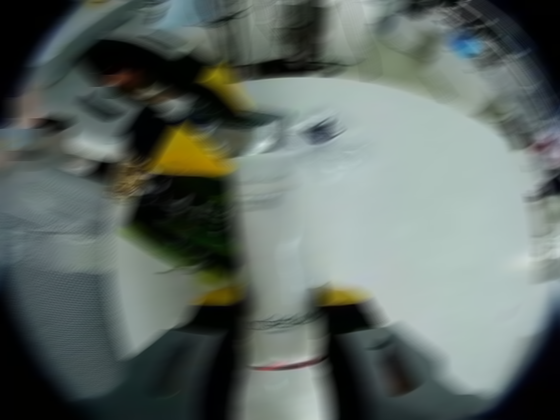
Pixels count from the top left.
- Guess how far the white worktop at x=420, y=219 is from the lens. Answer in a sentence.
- The depth at the white worktop at x=420, y=219 is 137 millimeters.
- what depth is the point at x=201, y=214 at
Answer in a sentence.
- The picture puts the point at x=201, y=214 at a depth of 135 millimeters.
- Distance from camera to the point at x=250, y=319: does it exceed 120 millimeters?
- No
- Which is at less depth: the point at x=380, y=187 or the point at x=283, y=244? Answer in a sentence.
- Checking the point at x=380, y=187 against the point at x=283, y=244, the one with less depth is the point at x=283, y=244.
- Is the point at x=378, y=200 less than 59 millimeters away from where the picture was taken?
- No
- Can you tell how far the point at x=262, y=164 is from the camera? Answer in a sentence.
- From the viewpoint of this photo, the point at x=262, y=164 is 138 millimeters away.
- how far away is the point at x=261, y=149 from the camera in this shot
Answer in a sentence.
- The depth at the point at x=261, y=149 is 153 millimeters.
